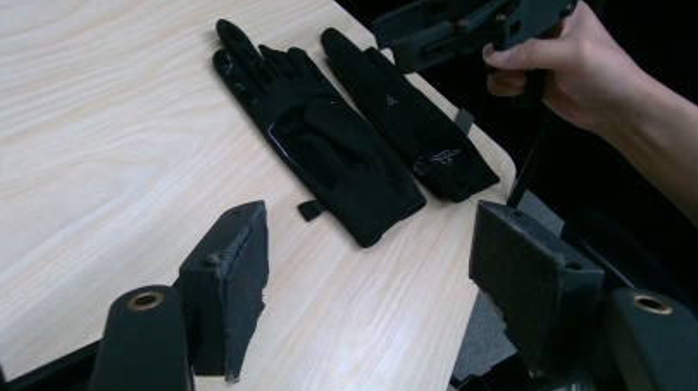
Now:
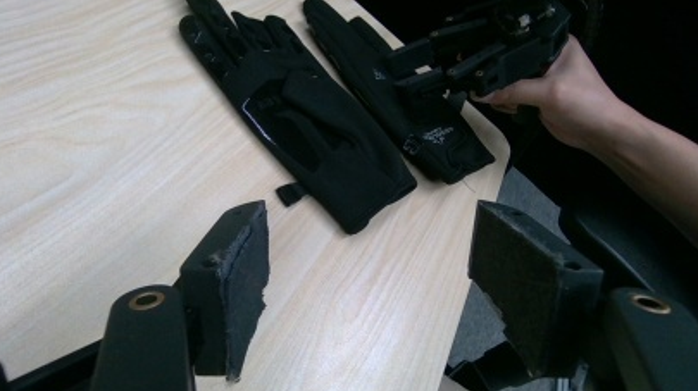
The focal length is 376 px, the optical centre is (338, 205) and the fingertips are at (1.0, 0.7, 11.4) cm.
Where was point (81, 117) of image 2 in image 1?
[130, 141]
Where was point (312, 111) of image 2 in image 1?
[330, 134]
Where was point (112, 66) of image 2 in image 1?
[156, 95]
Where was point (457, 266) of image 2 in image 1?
[464, 279]
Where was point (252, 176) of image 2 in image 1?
[276, 193]
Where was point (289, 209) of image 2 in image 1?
[309, 224]
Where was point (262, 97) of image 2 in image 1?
[286, 122]
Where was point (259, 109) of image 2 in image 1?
[283, 133]
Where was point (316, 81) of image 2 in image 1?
[333, 107]
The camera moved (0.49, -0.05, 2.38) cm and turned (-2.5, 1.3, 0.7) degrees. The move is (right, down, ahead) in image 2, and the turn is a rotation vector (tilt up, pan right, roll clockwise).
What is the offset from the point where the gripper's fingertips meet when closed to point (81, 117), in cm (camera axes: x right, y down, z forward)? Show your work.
Same point in image 1: (130, 141)
Lens distortion: small
Corrected for the turn = (130, 141) rotated by (2.5, -1.3, -0.7) degrees = (116, 126)
Parallax in x = 116 - 81 = 35 px
Pixels from centre = 116 - 338 = -222 px
Depth = (focal length * move right - pixels from centre * move ahead) / parallax = (376 * 0.49 - (-222) * 2.38) / 35 = (184.24 - (-528.36)) / 35 = 712.6 / 35 = 20.4 cm
Right of the camera = (x - centre x) * depth / focal length = (81 - 338) * 20.4 / 376 = -13.9 cm
Down from the camera = (y - centre y) * depth / focal length = (117 - 205) * 20.4 / 376 = -4.8 cm
From the fingertips = (right, down, depth) - fingertips = (-13.9, -4.8, 20.4) - (1.0, 0.7, 11.4) = (-14.9, -5.5, 9.0) cm
Between the fingers? no
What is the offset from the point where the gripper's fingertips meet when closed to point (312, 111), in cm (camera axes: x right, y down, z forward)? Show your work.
Same point in image 1: (330, 134)
Lens distortion: small
Corrected for the turn = (330, 134) rotated by (2.5, -1.3, -0.7) degrees = (320, 117)
Parallax in x = 320 - 312 = 8 px, too small to triangulate
Depth by eye ~ 26.8 cm
Right of the camera = (x - centre x) * depth / focal length = (312 - 338) * 26.8 / 376 = -1.9 cm
Down from the camera = (y - centre y) * depth / focal length = (111 - 205) * 26.8 / 376 = -6.7 cm
From the fingertips = (right, down, depth) - fingertips = (-1.9, -6.7, 26.8) - (1.0, 0.7, 11.4) = (-2.9, -7.4, 15.4) cm
Between the fingers? no
